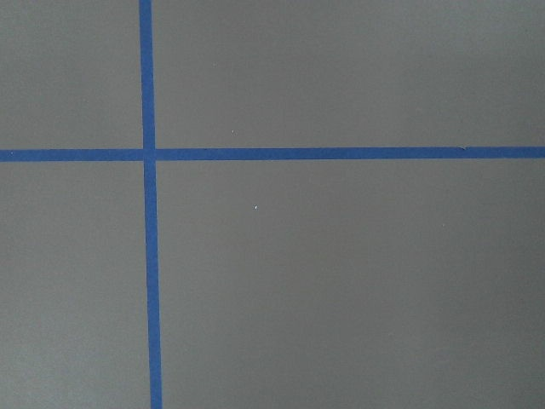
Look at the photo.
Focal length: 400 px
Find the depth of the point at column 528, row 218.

35.1cm

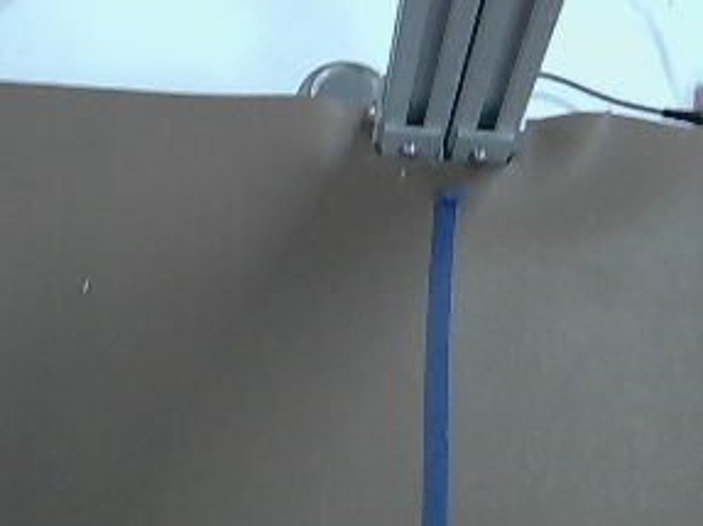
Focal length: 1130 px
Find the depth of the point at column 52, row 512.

45.8cm

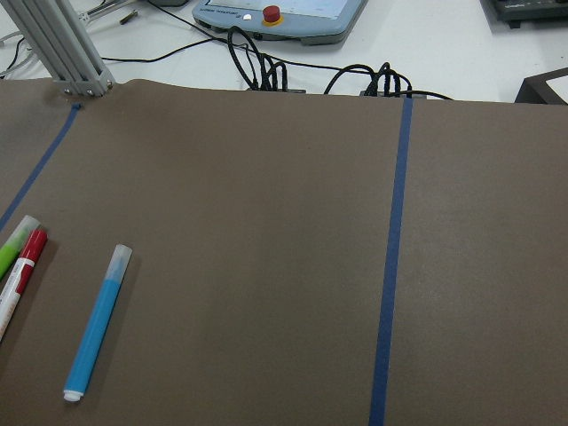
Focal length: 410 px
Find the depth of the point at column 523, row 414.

27.8cm

